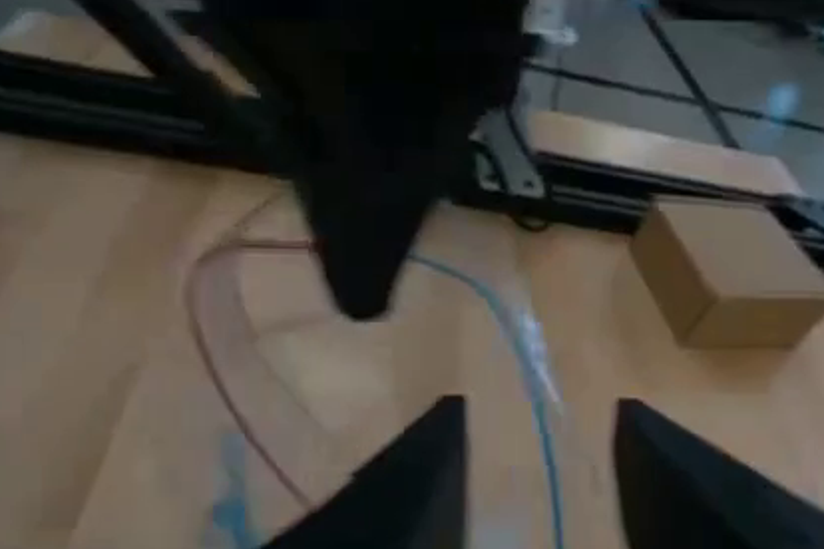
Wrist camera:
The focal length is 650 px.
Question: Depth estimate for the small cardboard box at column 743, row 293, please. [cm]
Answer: About 42.6 cm.

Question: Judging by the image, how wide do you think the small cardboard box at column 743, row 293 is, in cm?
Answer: It's about 12.5 cm across.

